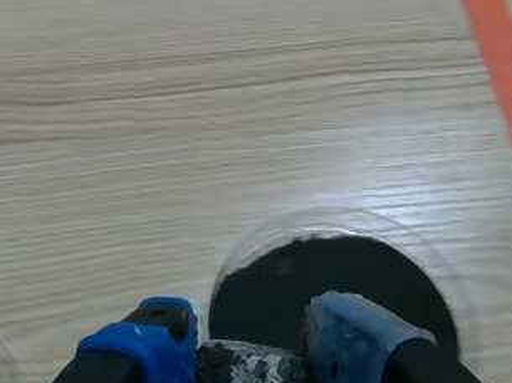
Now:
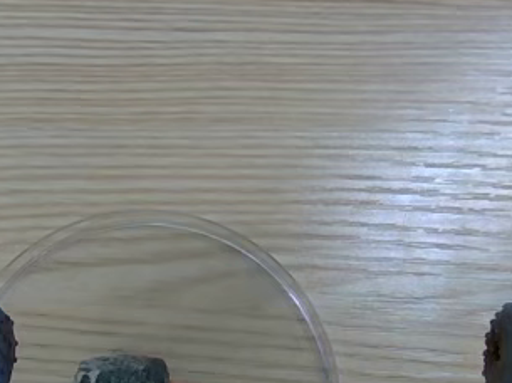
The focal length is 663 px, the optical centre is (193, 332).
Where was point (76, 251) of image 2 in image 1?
out of view
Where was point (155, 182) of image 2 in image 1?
out of view
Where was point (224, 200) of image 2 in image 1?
out of view
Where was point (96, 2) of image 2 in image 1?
out of view
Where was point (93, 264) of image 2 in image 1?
out of view
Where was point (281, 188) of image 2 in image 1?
out of view
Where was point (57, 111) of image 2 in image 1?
out of view
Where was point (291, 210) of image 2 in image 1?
out of view
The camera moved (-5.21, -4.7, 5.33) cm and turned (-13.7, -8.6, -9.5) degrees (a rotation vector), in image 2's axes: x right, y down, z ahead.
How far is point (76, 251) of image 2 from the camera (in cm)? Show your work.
In image 1: out of view, so can't triangulate
Depth ≈ 17.2 cm
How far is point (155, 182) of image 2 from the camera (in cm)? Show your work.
In image 1: out of view, so can't triangulate
Depth ≈ 17.3 cm
